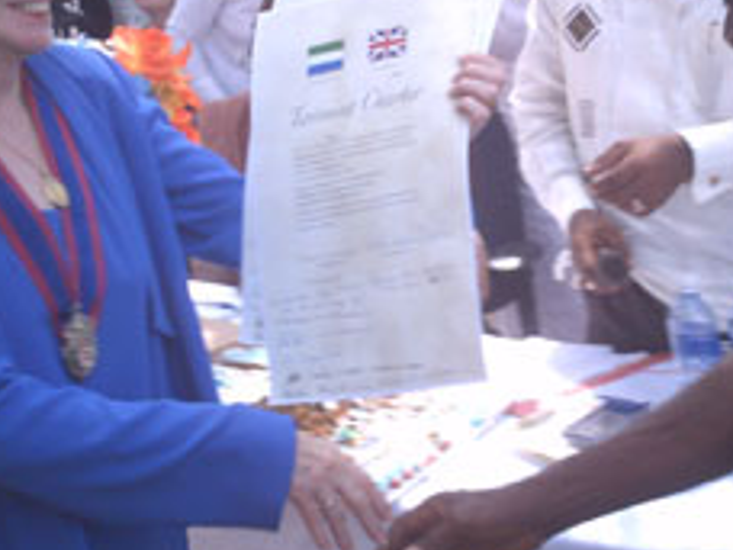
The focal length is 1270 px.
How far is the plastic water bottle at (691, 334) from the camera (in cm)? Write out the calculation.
Endpoints: (677, 292), (707, 369)
Real size ≈ 18.9 cm
Size in the image = √((707 − 677)² + (369 − 292)²) = 83 px
Distance from the camera = focal length × real size / size in the image = 1270 × 18.9 / 83 = 289.2 cm
